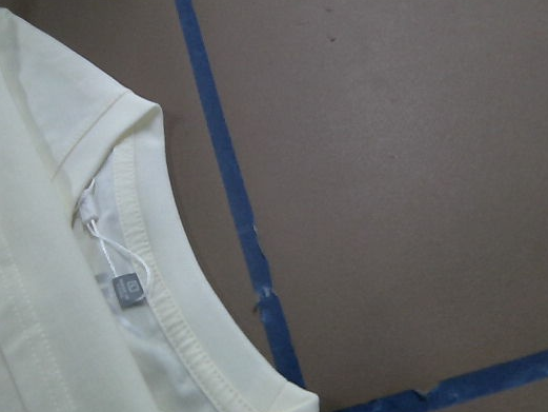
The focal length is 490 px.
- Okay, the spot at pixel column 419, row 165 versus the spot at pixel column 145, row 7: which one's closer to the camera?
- The spot at pixel column 419, row 165.
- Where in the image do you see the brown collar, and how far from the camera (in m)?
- Brown collar not found.
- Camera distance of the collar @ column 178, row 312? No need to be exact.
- About 0.22 m.
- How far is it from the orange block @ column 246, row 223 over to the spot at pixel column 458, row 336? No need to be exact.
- Not in the image.
